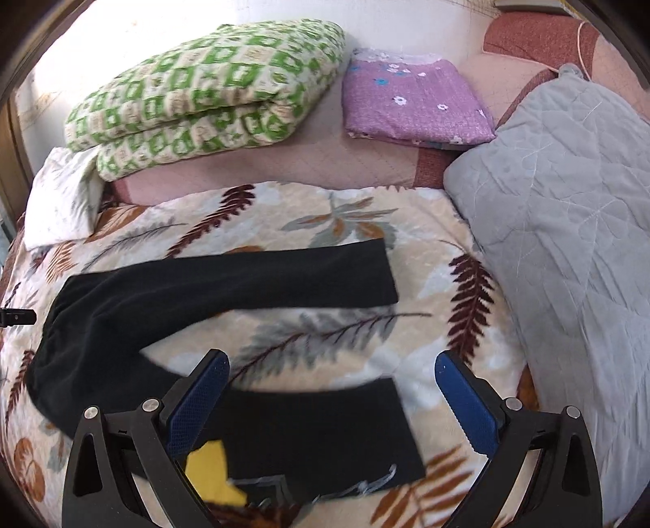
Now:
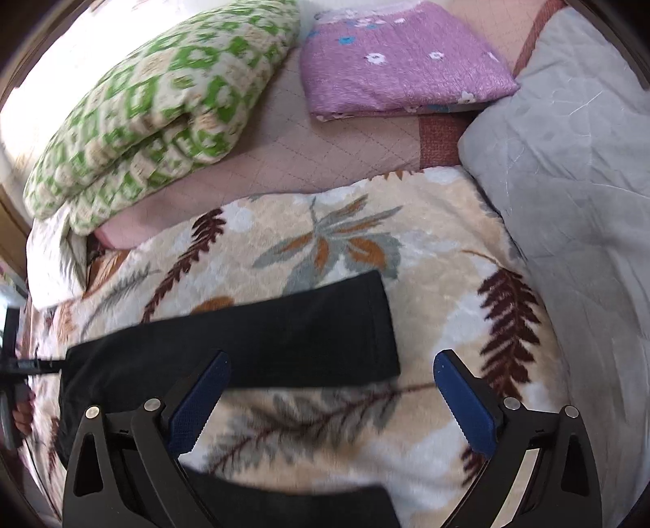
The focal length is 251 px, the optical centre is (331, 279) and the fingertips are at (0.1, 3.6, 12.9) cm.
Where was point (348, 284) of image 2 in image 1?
[362, 245]
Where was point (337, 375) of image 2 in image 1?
[351, 300]
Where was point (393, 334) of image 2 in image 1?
[392, 280]
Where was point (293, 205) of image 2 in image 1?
[316, 193]
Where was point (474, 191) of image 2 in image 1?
[451, 206]
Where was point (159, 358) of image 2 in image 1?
[189, 283]
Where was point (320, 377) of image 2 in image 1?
[338, 301]
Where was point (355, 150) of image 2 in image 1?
[369, 163]
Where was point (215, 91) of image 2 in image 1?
[299, 93]
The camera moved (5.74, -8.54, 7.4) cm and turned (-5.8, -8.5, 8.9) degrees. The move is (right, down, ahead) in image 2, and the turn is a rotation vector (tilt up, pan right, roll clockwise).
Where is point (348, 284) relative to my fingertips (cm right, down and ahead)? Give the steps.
Same point in image 1: (362, 245)
Lens distortion: small
Without the rotation = (362, 245) rotated by (5.8, 8.5, -8.9) degrees = (394, 210)
Disparity in y = 210 - 284 = -74 px
Pixels from centre = 210 - 279 = -69 px
Depth = (focal length * move down - pixels from centre * move ahead) / disparity = (251 * (-8.54) - (-69) * 7.4) / (-74) = (-2143.54 - (-510.6)) / (-74) = -1632.94 / (-74) = 22.1 cm
Right of the camera = (x - centre x) * depth / focal length = (348 - 331) * 22.1 / 251 = 1.5 cm
Down from the camera = (y - centre y) * depth / focal length = (284 - 279) * 22.1 / 251 = 0.4 cm
Offset = (right, down, depth) - fingertips = (1.5, 0.4, 22.1) - (0.1, 3.6, 12.9) = (1.4, -3.2, 9.2) cm
Between the fingers? no
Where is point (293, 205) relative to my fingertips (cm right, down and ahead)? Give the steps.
Same point in image 1: (316, 193)
Lens distortion: small
Without the rotation = (316, 193) rotated by (5.8, 8.5, -8.9) degrees = (338, 164)
Disparity in x = 338 - 293 = 45 px
Pixels from centre = 338 - 331 = 7 px
Depth = (focal length * move right - pixels from centre * move ahead) / disparity = (251 * 5.74 - 7 * 7.4) / 45 = (1440.74 - 51.8) / 45 = 1388.94 / 45 = 30.9 cm
Right of the camera ≈ -4.9 cm
Down from the camera ≈ -9.5 cm
Offset = (right, down, depth) - fingertips = (-4.9, -9.5, 30.9) - (0.1, 3.6, 12.9) = (-5.0, -13.1, 18.0) cm
Between the fingers? no
